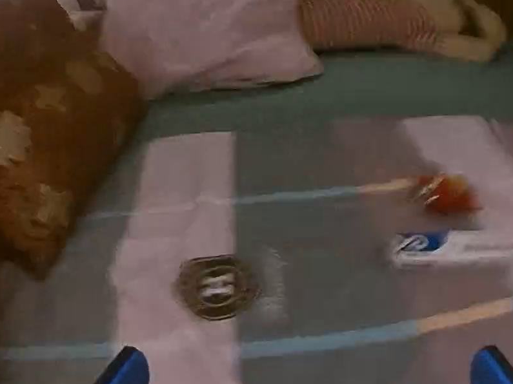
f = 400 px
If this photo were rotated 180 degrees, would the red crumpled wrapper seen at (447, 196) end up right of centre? No.
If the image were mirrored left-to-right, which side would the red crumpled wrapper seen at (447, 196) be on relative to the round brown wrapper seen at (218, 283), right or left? Left.
